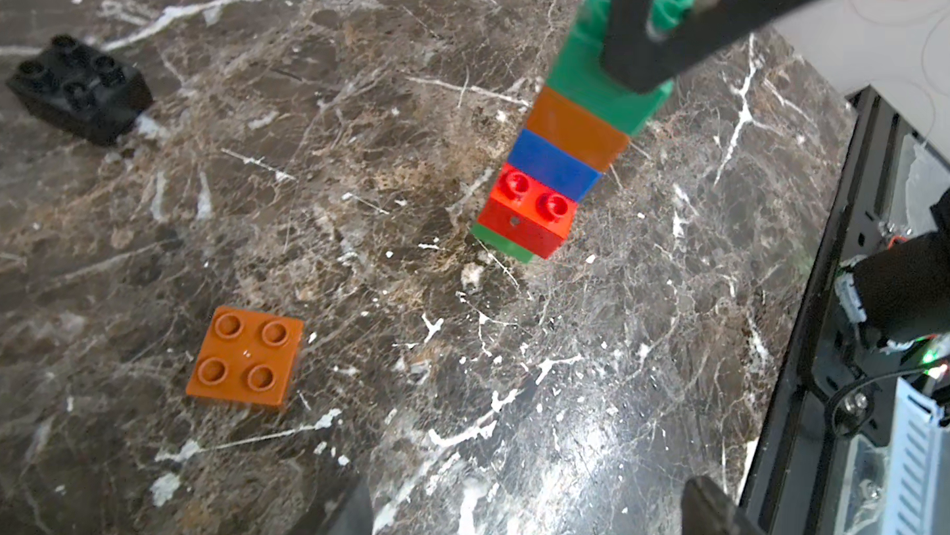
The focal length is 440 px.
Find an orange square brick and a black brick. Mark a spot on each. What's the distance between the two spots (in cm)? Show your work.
Orange square brick: at (245, 356), depth ≈ 16.9 cm
Black brick: at (79, 88), depth ≈ 18.4 cm
Offset in the image plane ≈ 12.9 cm
Depth offset = 18.4 − 16.9 = 1.5 cm
Distance = √(offset in the image plane² + depth offset²) = √(12.9² + 1.5²) = 13.0 cm
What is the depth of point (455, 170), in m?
0.26
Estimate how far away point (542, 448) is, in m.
0.22
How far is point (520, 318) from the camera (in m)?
0.24
